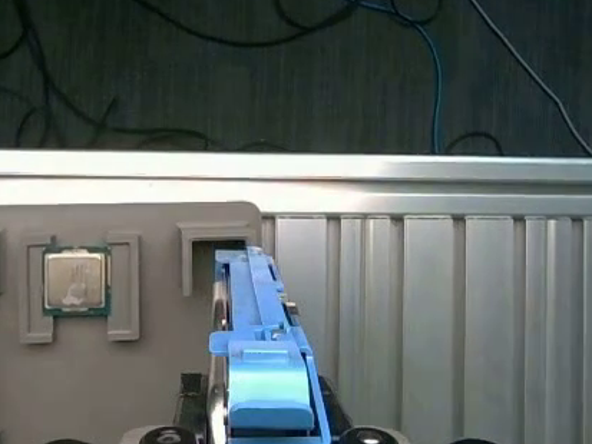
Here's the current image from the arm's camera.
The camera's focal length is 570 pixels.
How wide is the CPU chip seen at x=75, y=274 from the gripper's point of view (cm)?
=> Looks like 3.4cm.
Camera-to-CPU chip seen at x=75, y=274 range (cm)?
=> About 30.9cm.
What depth does the camera see the grey parts tray seen at x=2, y=374 at (cm)?
=> Looks like 31.5cm.
What's the spatial distance between the grey parts tray seen at x=2, y=374 and the CPU chip seen at x=75, y=274 (cm)?
=> Around 7.2cm, point to point.
